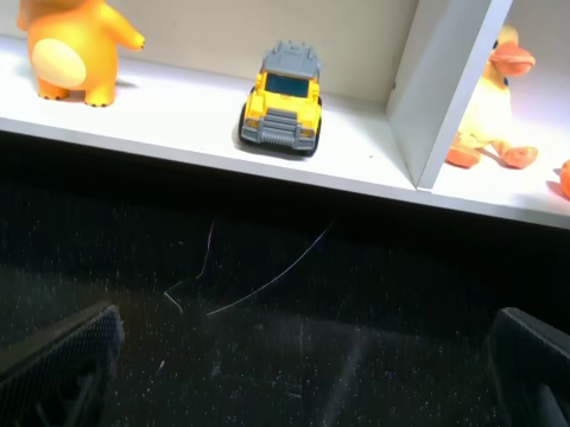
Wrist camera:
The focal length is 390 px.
how far left right up down to get on the small yellow-and-grey toy truck at pixel 283,100
Give it in meters. Return JSON. Use signs: + is left and down.
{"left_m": 0.014, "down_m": -0.023}

Would the small yellow-and-grey toy truck at pixel 283,100 remain out ahead of the end effector after it moves 0.53 m forward? Return JSON.
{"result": false}

